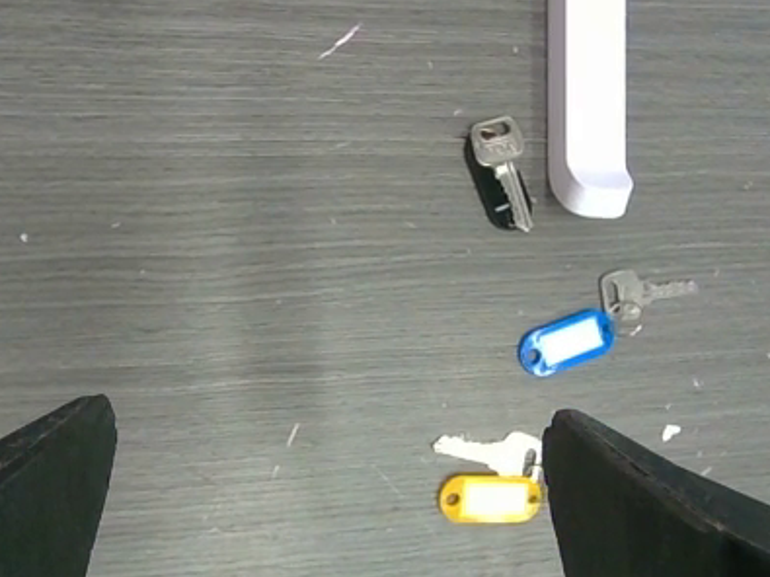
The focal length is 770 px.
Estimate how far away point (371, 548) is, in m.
0.338
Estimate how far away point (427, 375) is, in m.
0.343
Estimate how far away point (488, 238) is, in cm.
35.0
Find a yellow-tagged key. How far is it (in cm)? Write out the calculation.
Location: (474, 498)
Edges: (490, 474), (490, 523)
Size in pixels = 523 − 474 = 49 px
Physical size ≈ 2.2 cm
Distance = focal length × physical size / size in pixels = 770 × 2.2 / 49 = 34.6 cm
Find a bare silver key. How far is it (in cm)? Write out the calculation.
Location: (496, 137)
Edges: (490, 119), (523, 231)
Size in pixels = √((523 − 490)² + (231 − 119)²) = 117 px
Physical size ≈ 5.3 cm
Distance = focal length × physical size / size in pixels = 770 × 5.3 / 117 = 34.9 cm
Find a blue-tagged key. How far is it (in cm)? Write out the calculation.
Location: (560, 346)
Edges: (519, 360), (613, 326)
Size in pixels = √((613 − 519)² + (360 − 326)²) = 100 px
Physical size ≈ 4.8 cm
Distance = focal length × physical size / size in pixels = 770 × 4.8 / 100 = 37.0 cm
